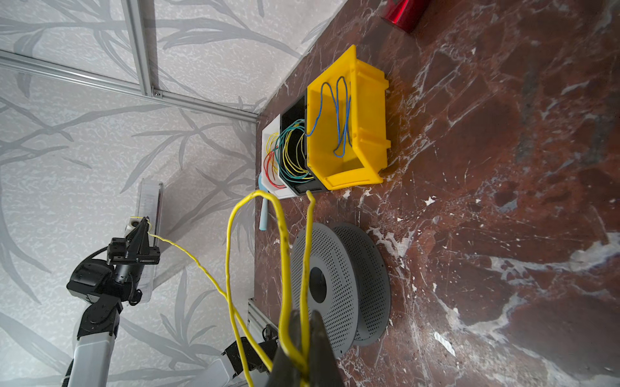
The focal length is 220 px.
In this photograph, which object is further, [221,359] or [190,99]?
[190,99]

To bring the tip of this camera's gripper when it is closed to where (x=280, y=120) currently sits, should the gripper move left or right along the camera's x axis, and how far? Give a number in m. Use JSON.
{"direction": "left", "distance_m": 0.049}

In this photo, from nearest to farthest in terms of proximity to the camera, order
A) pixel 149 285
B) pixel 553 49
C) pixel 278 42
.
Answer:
pixel 553 49 → pixel 278 42 → pixel 149 285

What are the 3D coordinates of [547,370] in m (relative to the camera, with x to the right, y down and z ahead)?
(0.212, 0.142, 0.188)

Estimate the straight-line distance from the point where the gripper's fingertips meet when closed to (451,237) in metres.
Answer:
0.241

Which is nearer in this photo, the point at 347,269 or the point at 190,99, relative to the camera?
the point at 347,269

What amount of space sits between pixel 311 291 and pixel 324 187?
180mm

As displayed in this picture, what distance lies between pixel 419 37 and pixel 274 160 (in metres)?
0.403

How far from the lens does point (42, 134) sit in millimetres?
650

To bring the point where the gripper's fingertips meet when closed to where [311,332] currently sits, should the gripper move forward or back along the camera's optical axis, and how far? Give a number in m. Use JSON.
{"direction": "back", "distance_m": 0.017}

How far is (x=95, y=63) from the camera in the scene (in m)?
0.660

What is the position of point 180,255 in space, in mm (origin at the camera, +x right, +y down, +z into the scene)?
(-445, 207, 799)

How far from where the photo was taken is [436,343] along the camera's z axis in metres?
0.267

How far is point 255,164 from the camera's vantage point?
975 millimetres

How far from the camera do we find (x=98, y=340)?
0.440 meters

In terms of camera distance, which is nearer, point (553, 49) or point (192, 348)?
point (553, 49)

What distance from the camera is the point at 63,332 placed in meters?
0.632

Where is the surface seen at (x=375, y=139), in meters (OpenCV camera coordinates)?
(0.104, -0.074, 0.311)

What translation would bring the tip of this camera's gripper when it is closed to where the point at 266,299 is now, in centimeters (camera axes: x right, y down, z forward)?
(-11.9, 28.1, 64.6)

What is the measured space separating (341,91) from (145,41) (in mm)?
542

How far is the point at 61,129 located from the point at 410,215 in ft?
3.247

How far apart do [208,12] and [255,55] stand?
15.6 centimetres

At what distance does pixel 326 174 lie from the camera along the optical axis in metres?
0.402

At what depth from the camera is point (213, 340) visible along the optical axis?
0.825 metres

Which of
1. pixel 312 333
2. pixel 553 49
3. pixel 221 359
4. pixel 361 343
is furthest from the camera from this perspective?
pixel 221 359

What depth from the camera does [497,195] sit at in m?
0.222

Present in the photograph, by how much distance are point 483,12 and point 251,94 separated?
72.8 centimetres
